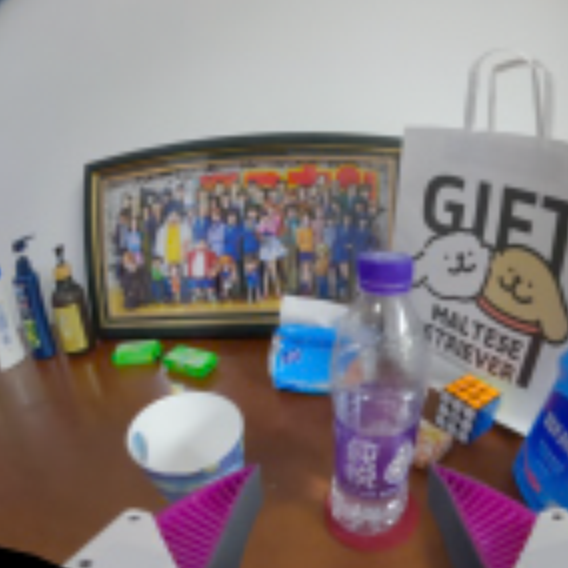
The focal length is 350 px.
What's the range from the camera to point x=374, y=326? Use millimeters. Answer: About 192mm.
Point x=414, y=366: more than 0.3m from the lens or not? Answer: No.
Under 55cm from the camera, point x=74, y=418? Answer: Yes.
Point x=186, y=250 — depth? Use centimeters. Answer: About 59.5cm.
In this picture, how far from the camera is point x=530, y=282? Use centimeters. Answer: About 30.1cm.
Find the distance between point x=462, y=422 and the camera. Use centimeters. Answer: About 33.1cm.
